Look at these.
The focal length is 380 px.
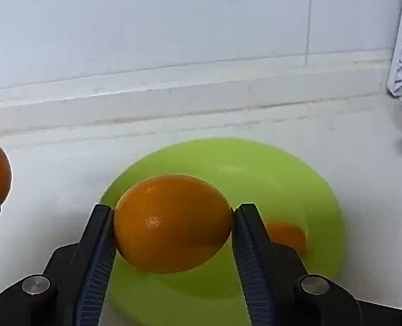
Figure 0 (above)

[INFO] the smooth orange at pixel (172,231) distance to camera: 108 mm
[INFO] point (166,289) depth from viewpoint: 291 mm
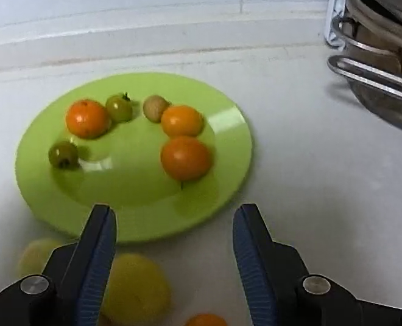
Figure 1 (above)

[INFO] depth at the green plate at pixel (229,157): 329 mm
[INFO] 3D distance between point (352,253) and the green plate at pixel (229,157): 134 mm
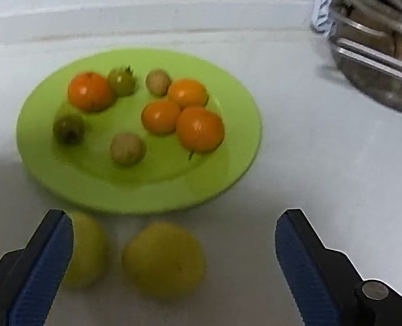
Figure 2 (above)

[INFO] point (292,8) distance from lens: 489 mm
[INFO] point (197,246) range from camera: 224 mm
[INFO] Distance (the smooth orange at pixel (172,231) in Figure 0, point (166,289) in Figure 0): 201 mm
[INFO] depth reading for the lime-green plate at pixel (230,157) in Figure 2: 308 mm
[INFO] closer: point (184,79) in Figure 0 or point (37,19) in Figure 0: point (37,19) in Figure 0
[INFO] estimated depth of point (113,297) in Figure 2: 233 mm
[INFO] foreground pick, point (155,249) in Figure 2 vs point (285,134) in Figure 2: point (155,249) in Figure 2
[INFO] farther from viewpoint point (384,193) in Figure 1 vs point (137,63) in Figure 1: point (137,63) in Figure 1
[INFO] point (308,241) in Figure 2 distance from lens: 100 mm
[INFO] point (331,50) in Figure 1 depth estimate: 489 mm
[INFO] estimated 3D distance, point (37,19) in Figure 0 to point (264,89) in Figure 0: 286 mm
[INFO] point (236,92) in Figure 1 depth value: 424 mm
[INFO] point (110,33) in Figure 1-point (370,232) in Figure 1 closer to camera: point (370,232) in Figure 1
